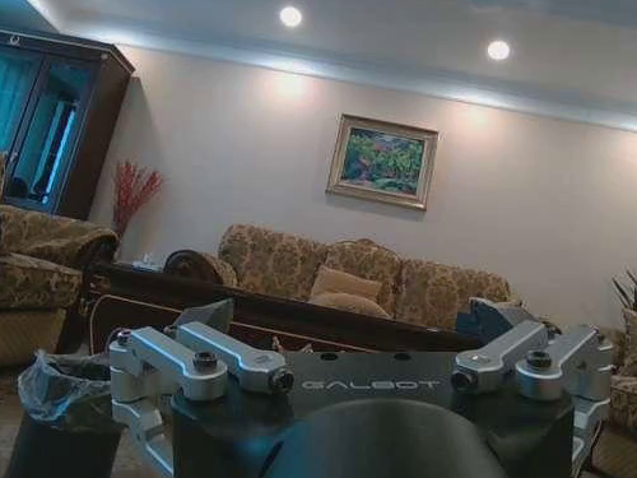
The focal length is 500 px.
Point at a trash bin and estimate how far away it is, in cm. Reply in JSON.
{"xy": [68, 440], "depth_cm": 103.8}
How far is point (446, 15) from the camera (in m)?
3.38
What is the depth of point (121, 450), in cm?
139.1
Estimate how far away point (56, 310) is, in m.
2.18
